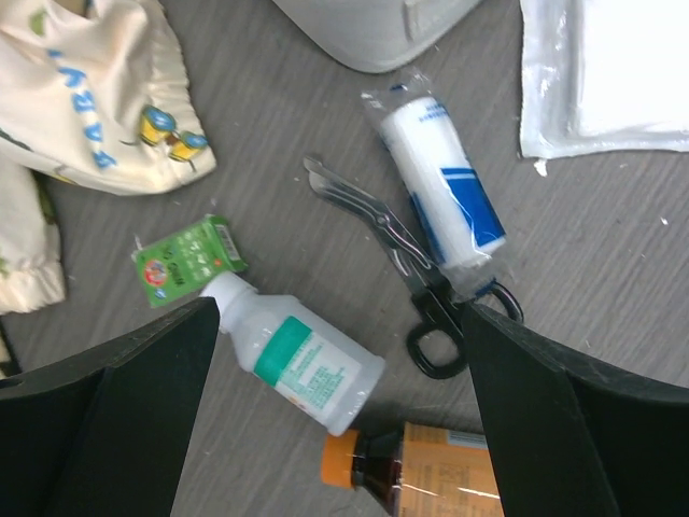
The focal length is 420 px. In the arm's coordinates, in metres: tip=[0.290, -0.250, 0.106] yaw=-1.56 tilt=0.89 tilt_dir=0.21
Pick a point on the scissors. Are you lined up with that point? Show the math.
Scissors: at (432, 291)
Where the gripper would land if lowered straight down: (377, 289)
Gap right in the image ≈ 0.030 m
Gap up in the image ≈ 0.001 m
Image right, in the arm's axes = (cos(yaw), sin(yaw)) = (cos(-1.56), sin(-1.56)) = (0.011, -1.000)
Image up, in the arm's axes = (-sin(yaw), cos(yaw)) = (1.000, 0.011)
Move = gap right × image right + gap up × image up = 0.030 × (0.011, -1.000) + 0.001 × (1.000, 0.011) = (0.001, -0.030) m
New position = tip + move = (0.290, -0.250) + (0.001, -0.030) = (0.291, -0.280) m
Distance to move = √(0.001² + (-0.030)²) = 0.030 m
Lined up (within 0.02 m)? 0.030 ≥ 0.02, so no
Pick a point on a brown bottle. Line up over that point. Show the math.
Brown bottle: at (422, 471)
Where the gripper would land if lowered straight down: (377, 289)
Gap right in the image ≈ 0.028 m
Gap up in the image ≈ -0.080 m
Image right, in the arm's axes = (cos(yaw), sin(yaw)) = (cos(-1.56), sin(-1.56)) = (0.011, -1.000)
Image up, in the arm's axes = (-sin(yaw), cos(yaw)) = (1.000, 0.011)
Move = gap right × image right + gap up × image up = 0.028 × (0.011, -1.000) + (-0.080) × (1.000, 0.011) = (-0.080, -0.029) m
New position = tip + move = (0.290, -0.250) + (-0.080, -0.029) = (0.210, -0.279) m
Distance to move = √((-0.080)² + (-0.029)²) = 0.085 m
Already lined up (within 0.02 m)? 0.085 ≥ 0.02, so no
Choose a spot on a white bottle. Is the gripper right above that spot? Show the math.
White bottle: at (285, 345)
Where the gripper would land if lowered straight down: (377, 289)
Gap right in the image ≈ -0.037 m
Gap up in the image ≈ -0.025 m
Image right, in the arm's axes = (cos(yaw), sin(yaw)) = (cos(-1.56), sin(-1.56)) = (0.011, -1.000)
Image up, in the arm's axes = (-sin(yaw), cos(yaw)) = (1.000, 0.011)
Move = gap right × image right + gap up × image up = -0.037 × (0.011, -1.000) + (-0.025) × (1.000, 0.011) = (-0.025, 0.037) m
New position = tip + move = (0.290, -0.250) + (-0.025, 0.037) = (0.265, -0.213) m
Distance to move = √((-0.025)² + 0.037²) = 0.045 m
Lined up (within 0.02 m)? 0.045 ≥ 0.02, so no
